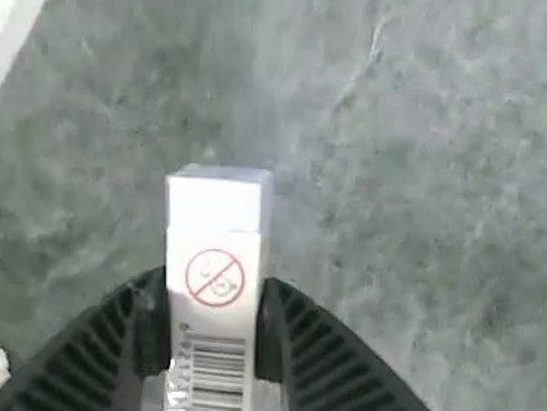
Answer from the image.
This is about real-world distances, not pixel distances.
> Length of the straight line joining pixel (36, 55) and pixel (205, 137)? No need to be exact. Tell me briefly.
About 6 cm, straight-line.
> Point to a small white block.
(217, 217)
